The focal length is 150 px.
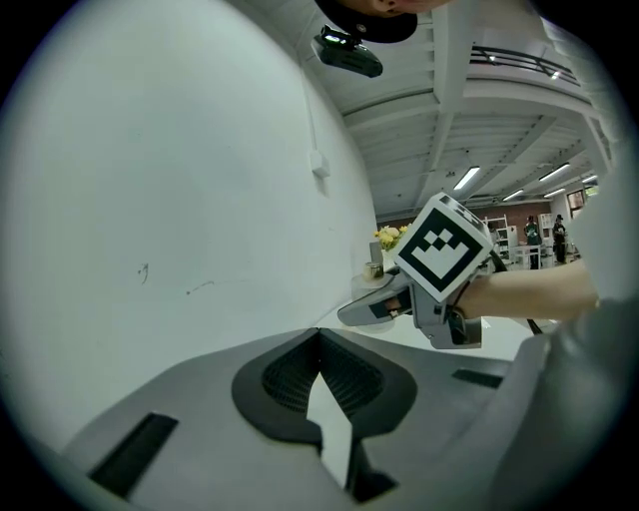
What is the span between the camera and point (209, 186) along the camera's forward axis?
20.5 cm

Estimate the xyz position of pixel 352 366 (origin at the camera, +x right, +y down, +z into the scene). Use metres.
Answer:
(0.019, 0.060, 0.071)

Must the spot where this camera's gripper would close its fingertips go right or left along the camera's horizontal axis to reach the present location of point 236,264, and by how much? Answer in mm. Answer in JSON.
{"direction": "left", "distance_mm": 153}

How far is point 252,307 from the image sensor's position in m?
0.267

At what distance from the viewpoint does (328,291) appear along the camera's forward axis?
547 mm

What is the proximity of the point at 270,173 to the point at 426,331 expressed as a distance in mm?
427

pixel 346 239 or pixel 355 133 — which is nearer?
pixel 346 239

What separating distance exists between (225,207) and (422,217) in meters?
0.287

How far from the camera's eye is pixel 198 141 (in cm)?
17.7

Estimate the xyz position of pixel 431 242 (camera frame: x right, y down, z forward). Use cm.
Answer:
(9.9, -1.3, 11.2)

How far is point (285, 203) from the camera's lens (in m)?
0.377

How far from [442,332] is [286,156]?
51.7 cm

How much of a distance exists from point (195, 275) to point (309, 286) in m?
0.304

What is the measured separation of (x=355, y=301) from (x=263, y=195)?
0.291 m

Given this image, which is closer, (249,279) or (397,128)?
(249,279)

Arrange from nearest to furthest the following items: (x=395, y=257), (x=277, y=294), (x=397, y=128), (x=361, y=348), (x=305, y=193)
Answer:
(x=361, y=348), (x=395, y=257), (x=277, y=294), (x=305, y=193), (x=397, y=128)

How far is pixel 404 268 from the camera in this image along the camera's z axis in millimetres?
128

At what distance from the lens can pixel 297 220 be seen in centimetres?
41.8

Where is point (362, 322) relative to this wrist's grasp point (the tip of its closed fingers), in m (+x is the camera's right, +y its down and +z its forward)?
(0.049, 0.029, 0.067)

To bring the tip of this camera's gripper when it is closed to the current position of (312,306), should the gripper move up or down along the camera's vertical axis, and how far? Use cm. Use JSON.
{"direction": "down", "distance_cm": 9.6}

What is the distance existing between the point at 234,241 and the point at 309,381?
245mm

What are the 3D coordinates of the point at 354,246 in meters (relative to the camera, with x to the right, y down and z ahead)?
(0.222, -0.068, 0.885)

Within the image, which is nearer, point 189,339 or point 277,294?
point 189,339

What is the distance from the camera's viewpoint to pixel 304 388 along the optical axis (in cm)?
8.4

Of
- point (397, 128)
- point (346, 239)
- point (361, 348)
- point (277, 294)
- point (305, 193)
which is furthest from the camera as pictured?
point (397, 128)

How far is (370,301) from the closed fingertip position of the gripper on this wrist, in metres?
0.077

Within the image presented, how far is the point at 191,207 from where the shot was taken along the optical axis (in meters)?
0.182
